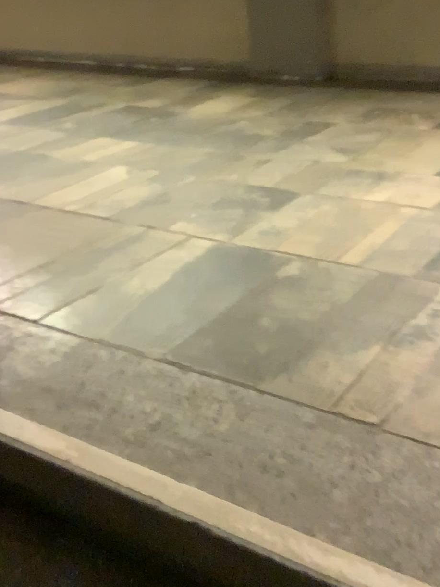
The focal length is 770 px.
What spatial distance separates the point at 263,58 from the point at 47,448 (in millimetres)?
3387

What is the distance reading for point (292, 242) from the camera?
205 centimetres

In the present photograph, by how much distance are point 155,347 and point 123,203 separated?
3.14 feet

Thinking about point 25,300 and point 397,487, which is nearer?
point 397,487

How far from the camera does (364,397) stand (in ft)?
4.54

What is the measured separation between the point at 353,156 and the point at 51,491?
1.77 metres

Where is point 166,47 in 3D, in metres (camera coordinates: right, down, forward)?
(-0.33, -1.53, 4.73)

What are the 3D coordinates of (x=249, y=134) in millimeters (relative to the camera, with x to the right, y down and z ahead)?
(119, -645, 3100)

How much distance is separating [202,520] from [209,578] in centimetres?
12

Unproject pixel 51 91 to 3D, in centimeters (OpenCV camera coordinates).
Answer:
(-93, -111, 421)

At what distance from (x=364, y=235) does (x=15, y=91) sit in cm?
288

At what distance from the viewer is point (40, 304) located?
1808mm

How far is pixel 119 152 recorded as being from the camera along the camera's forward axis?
9.78 ft

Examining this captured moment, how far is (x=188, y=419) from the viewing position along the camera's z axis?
53.6 inches

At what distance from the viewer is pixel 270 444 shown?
128cm

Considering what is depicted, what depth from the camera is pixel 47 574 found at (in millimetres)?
1277

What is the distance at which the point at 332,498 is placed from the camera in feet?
3.77

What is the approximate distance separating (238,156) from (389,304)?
1287mm

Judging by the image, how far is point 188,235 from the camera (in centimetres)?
215
